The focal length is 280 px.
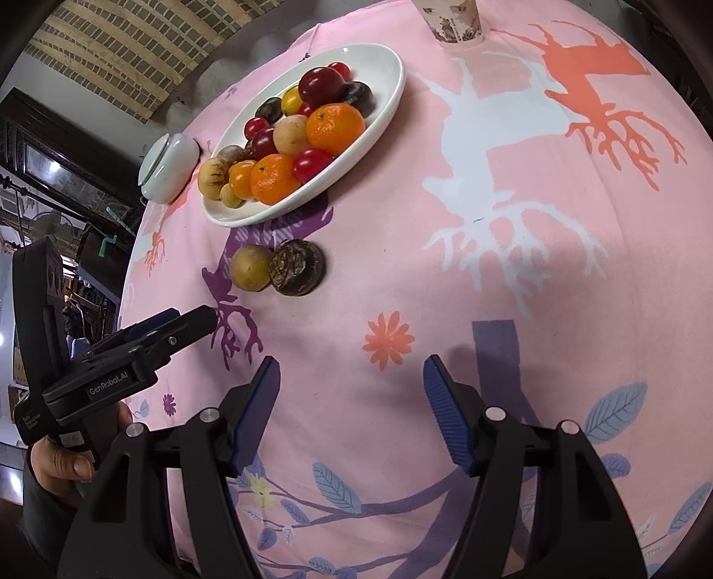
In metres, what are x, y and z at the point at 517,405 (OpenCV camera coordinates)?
(0.084, 0.058, 0.112)

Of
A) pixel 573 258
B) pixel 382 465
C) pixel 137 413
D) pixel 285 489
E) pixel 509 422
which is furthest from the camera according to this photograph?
pixel 137 413

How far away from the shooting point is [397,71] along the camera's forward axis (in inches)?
6.84

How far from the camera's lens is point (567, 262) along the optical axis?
113mm

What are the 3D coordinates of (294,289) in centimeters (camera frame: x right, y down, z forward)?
(-4.1, -0.1, 18.5)

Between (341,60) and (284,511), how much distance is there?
1.484 ft

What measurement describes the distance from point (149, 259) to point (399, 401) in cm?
48.0

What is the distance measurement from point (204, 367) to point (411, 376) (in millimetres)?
208

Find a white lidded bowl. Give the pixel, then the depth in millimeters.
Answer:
[166,167], 345 millimeters

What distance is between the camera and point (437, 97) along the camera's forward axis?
0.179 meters

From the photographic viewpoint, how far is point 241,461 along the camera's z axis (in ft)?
0.212

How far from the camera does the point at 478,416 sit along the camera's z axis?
0.075 metres

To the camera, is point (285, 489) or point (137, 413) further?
point (137, 413)

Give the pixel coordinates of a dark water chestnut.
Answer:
(297,267)

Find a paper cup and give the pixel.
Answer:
(454, 22)

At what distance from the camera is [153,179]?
1.136 ft

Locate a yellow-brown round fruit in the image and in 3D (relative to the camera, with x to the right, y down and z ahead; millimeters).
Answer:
[250,267], at (-79, -19, 198)

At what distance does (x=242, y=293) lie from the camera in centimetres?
23.2

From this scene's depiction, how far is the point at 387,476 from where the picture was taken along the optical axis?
0.135 m

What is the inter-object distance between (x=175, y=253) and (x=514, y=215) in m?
0.401

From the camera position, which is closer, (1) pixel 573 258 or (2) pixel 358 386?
(1) pixel 573 258
